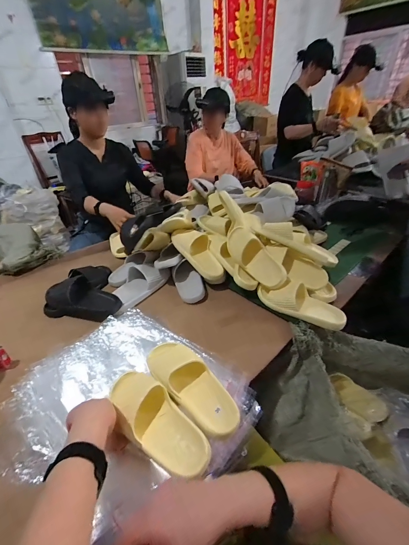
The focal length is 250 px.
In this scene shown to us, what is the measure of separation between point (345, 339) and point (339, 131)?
1.849m

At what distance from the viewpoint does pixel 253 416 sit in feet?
1.735

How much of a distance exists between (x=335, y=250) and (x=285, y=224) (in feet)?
1.645

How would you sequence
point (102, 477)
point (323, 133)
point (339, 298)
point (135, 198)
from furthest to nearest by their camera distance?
point (323, 133) > point (135, 198) > point (339, 298) > point (102, 477)

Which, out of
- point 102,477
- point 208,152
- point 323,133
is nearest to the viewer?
point 102,477

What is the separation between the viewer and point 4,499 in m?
0.423

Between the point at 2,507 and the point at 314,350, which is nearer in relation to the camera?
the point at 2,507

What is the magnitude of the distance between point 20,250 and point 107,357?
0.764 meters

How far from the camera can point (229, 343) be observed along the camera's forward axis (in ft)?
2.424

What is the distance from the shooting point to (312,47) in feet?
6.441

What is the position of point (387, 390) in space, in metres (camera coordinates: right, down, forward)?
(0.554, 0.359, 0.747)

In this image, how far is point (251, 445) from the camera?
552 mm

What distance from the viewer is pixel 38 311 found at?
88.7cm

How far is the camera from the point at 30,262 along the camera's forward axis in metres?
1.054

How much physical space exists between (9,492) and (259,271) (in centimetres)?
74.4

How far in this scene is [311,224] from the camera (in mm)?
1102

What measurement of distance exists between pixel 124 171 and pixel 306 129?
1.549 metres

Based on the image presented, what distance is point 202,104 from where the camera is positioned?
170.1cm

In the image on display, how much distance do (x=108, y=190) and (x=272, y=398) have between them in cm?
156.2

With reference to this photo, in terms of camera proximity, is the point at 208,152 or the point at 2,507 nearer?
the point at 2,507

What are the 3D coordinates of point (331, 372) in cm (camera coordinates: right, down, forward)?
(44.7, 35.1, 86.9)

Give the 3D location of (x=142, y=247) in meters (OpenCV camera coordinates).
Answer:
(-0.237, -0.095, 0.952)

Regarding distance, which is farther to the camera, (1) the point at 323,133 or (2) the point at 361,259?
(1) the point at 323,133
